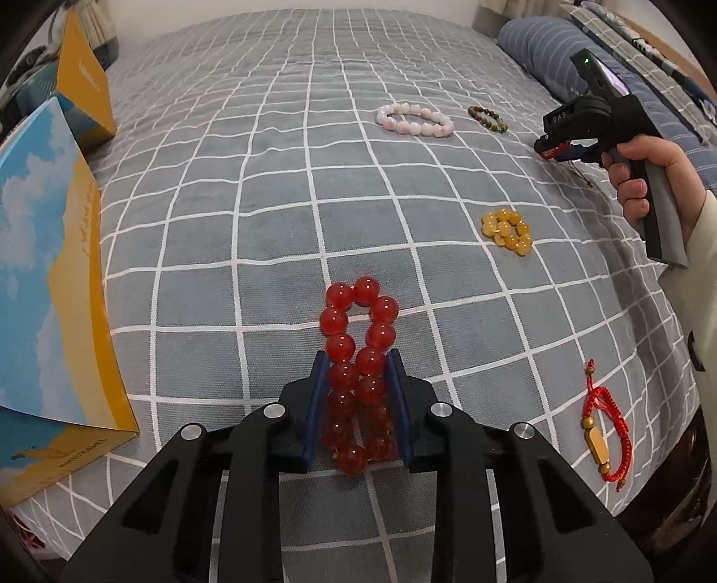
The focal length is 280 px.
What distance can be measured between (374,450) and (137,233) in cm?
19.4

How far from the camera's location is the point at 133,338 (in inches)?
4.43

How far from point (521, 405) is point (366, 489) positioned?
89 millimetres

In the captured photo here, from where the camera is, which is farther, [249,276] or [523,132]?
[523,132]

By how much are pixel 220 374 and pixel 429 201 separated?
6.38 inches

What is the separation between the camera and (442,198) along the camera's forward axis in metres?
0.176

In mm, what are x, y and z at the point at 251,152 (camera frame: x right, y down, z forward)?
(-85, -114, 189)

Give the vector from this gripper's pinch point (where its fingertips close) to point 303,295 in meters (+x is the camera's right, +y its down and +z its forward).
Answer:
(-0.027, -0.035, 0.008)

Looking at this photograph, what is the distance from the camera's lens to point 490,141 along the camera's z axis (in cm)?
23.6

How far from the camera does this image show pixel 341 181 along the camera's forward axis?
17.4 centimetres

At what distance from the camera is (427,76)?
35.3cm

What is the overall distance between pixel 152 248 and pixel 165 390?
90 mm

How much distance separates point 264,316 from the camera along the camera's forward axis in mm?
132

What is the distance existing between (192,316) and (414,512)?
14.4cm

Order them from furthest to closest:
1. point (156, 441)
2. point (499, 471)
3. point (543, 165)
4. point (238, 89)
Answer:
point (238, 89) > point (543, 165) > point (156, 441) > point (499, 471)

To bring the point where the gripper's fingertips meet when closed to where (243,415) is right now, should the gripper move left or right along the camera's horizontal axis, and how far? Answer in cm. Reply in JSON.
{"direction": "left", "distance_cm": 5.2}

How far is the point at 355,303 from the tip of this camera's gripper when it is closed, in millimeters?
32

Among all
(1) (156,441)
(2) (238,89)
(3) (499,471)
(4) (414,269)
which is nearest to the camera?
(3) (499,471)

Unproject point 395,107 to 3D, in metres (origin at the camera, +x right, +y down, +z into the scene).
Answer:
(0.041, -0.196, 0.238)

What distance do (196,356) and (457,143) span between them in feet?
0.874

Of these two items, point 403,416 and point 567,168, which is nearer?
point 403,416

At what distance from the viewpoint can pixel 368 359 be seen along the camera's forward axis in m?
0.112

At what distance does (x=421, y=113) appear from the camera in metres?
0.243

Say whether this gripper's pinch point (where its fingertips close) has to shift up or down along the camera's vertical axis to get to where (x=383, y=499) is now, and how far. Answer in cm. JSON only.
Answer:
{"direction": "down", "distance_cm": 5.6}

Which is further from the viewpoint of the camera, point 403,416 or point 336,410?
point 336,410

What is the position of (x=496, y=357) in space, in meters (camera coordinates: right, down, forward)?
(0.074, 0.033, 0.130)

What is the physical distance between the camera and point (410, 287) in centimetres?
14.5
